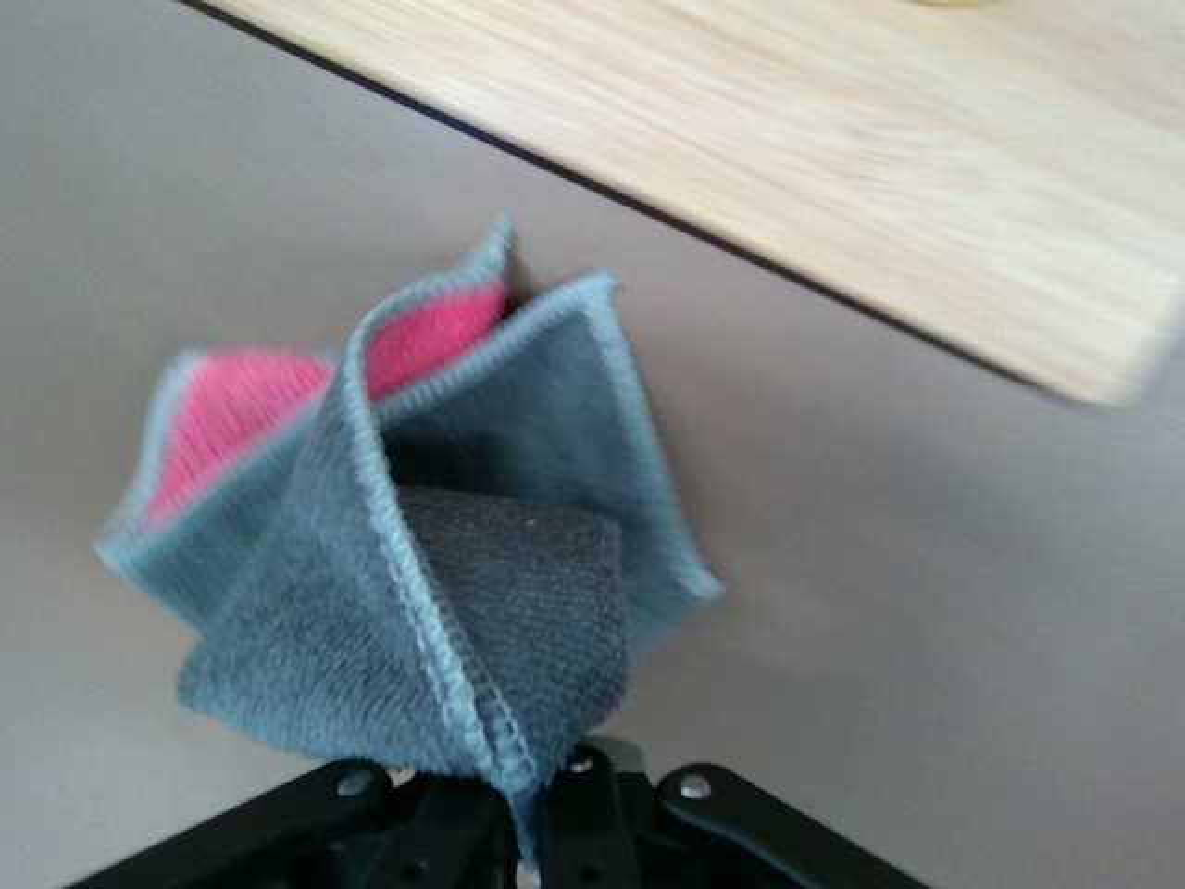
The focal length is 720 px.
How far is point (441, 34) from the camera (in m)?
0.147
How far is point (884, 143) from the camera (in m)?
0.146
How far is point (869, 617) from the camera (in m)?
0.189
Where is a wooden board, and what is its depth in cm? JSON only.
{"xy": [969, 167], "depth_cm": 14.6}
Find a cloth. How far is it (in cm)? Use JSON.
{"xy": [417, 541], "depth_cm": 13.2}
